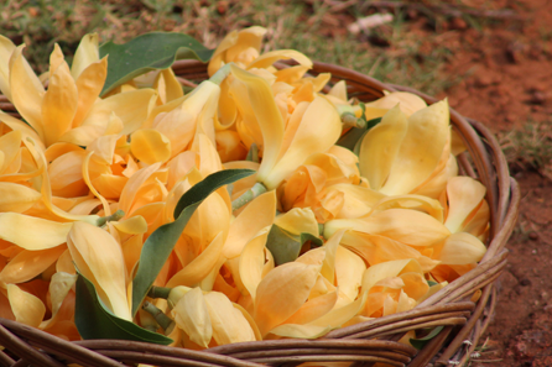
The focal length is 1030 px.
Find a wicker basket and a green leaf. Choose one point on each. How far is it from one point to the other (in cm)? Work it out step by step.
Wicker basket: at (229, 363), depth ~ 37.3 cm
Green leaf: at (175, 230), depth ~ 38.7 cm
Offset in the image plane ~ 5.2 cm
Depth offset = 38.7 - 37.3 = 1.4 cm
Straight-line distance = sqrt(offset in the image plane**2 + depth offset**2) = sqrt(5.2**2 + 1.4**2) = 5.4 cm
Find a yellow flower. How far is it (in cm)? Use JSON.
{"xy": [64, 94], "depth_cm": 43.4}
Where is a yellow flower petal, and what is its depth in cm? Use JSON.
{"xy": [395, 226], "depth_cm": 43.1}
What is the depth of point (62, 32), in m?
0.636
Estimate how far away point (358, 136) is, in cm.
48.3
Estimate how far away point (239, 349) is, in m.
0.377
